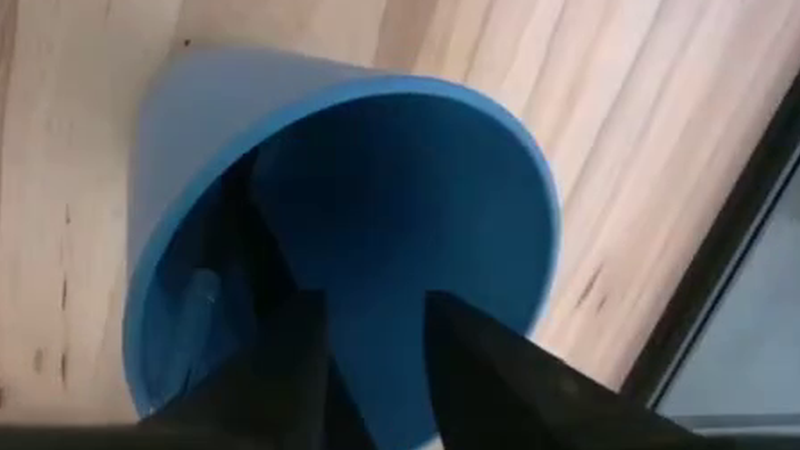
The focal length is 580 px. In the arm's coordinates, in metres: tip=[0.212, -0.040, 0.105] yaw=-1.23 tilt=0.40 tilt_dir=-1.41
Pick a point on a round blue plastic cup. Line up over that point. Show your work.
Round blue plastic cup: pixel (404, 195)
Spot straight below the gripper: (249, 156)
Error right in the image ≈ 0.026 m
Error up in the image ≈ 0.005 m, ignoring height (the point only appears below the landing spot because of the viewpoint)
Image right, in the arm's axes = (cos(yaw), sin(yaw)) = (cos(-1.23), sin(-1.23)) = (0.334, -0.942)
Image up, in the arm's axes = (-sin(yaw), cos(yaw)) = (0.942, 0.334)
Move = error right * image right + error up * image up = 0.026 * (0.334, -0.942) + 0.005 * (0.942, 0.334) = (0.013, -0.023) m
Target = tip + move = (0.212, -0.040) + (0.013, -0.023) = (0.225, -0.063) m
Length of the move = sqrt(0.013^2 + (-0.023)^2) = 0.026 m
Lined up before moving (within 0.02 m)? 0.026 >= 0.02, so no
